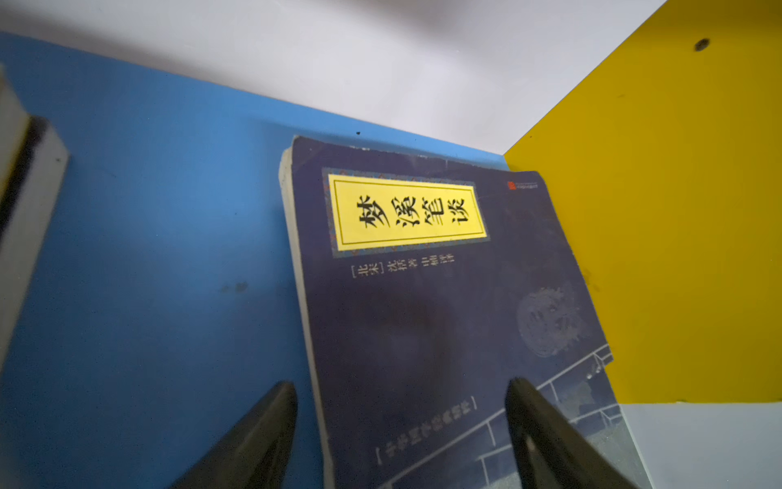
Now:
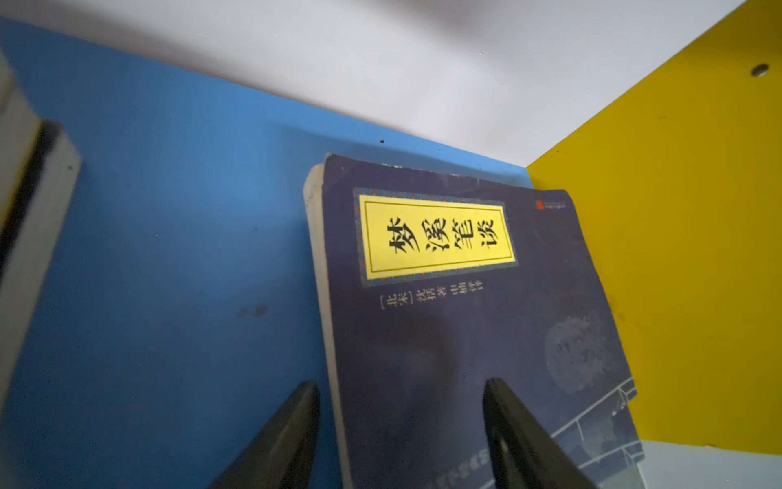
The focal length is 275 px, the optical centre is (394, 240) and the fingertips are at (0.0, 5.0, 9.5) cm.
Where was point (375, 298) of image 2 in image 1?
[346, 268]
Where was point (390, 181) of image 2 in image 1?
[358, 162]
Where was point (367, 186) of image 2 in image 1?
[336, 166]
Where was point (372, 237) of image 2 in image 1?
[343, 213]
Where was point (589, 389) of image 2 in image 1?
[563, 354]
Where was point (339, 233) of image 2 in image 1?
[309, 208]
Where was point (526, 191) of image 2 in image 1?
[497, 172]
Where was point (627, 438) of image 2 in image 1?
[604, 402]
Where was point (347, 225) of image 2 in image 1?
[317, 202]
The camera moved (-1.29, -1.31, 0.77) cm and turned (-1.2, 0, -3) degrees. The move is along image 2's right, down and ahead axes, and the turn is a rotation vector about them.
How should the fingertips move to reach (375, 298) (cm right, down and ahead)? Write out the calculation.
Same point in image 1: (346, 268)
Lens distortion: small
Without the rotation = (346, 268) rotated by (1.2, 0, 3) degrees = (345, 260)
Shift in y = 260 - 298 = -38 px
Pixels from centre = 260 - 240 = 20 px
Depth = (focal length * move down - pixels from centre * move ahead) / shift = (275 * (-1.31) - 20 * 0.77) / (-38) = (-360.25 - 15.4) / (-38) = -375.65 / (-38) = 9.9 cm
Right of the camera: about -0.7 cm
Down from the camera: about 1.9 cm
From the fingertips = (right, down, depth) - fingertips = (-0.7, 1.9, 9.9) - (0.0, 5.0, 9.5) = (-0.7, -3.1, 0.4) cm
Between the fingers? no
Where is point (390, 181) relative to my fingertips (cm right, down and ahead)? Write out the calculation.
Same point in image 1: (358, 162)
Lens distortion: small
Without the rotation = (358, 162) rotated by (1.2, 0, 3) degrees = (362, 154)
Shift in x = 362 - 390 = -28 px
Pixels from centre = 362 - 394 = -32 px
Depth = (focal length * move right - pixels from centre * move ahead) / shift = (275 * (-1.29) - (-32) * 0.77) / (-28) = (-354.75 - (-24.64)) / (-28) = -330.11 / (-28) = 11.8 cm
Right of the camera = (x - centre x) * depth / focal length = (390 - 394) * 11.8 / 275 = -0.2 cm
Down from the camera = (y - centre y) * depth / focal length = (181 - 240) * 11.8 / 275 = -2.5 cm
From the fingertips = (right, down, depth) - fingertips = (-0.2, -2.5, 11.8) - (0.0, 5.0, 9.5) = (-0.2, -7.5, 2.3) cm
Between the fingers? no
